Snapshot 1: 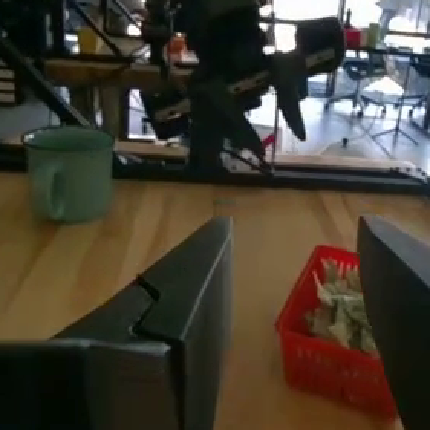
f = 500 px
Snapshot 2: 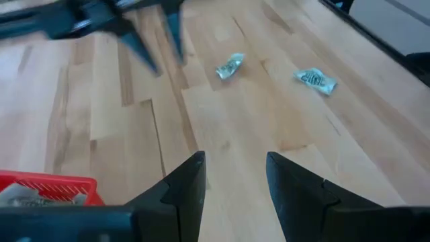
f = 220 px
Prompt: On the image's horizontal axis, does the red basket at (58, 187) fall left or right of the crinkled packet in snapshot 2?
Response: Left.

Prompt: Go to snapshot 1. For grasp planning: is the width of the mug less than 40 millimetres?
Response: No.

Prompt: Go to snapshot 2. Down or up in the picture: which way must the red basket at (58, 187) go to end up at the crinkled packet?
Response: Up.

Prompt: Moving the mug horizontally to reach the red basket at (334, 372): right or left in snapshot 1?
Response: Right.

